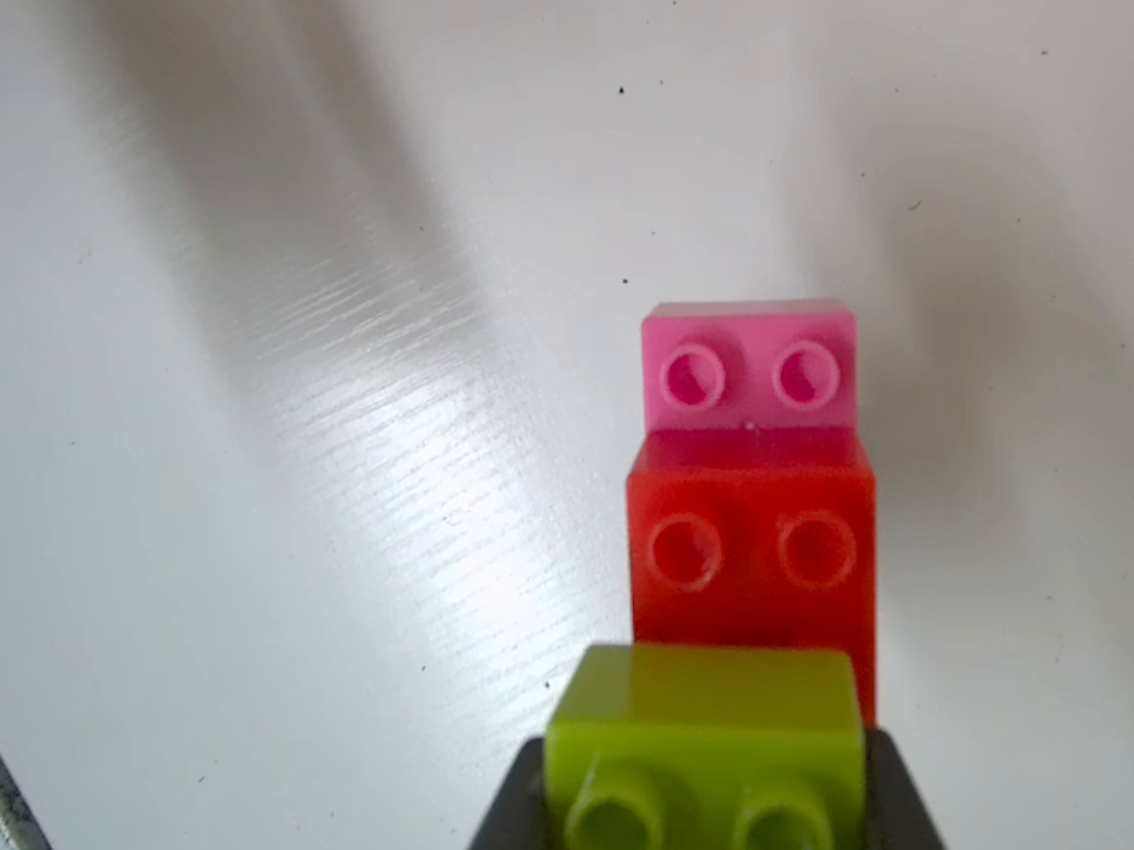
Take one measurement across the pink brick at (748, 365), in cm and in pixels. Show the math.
Real size: about 2.8 cm
Edges: (644, 367), (854, 363)
Size in pixels = sqrt((854 - 644)^2 + (367 - 363)^2) = 210 px
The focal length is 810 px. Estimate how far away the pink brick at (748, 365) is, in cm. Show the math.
Distance from the camera = focal length * real size / size in pixels = 810 * 2.8 / 210 = 10.8 cm
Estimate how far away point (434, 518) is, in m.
0.23
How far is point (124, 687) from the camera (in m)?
0.24
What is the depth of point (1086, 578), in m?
0.22
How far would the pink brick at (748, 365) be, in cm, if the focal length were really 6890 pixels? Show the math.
Distance from the camera = focal length * real size / size in pixels = 6890 * 2.8 / 210 = 91.9 cm
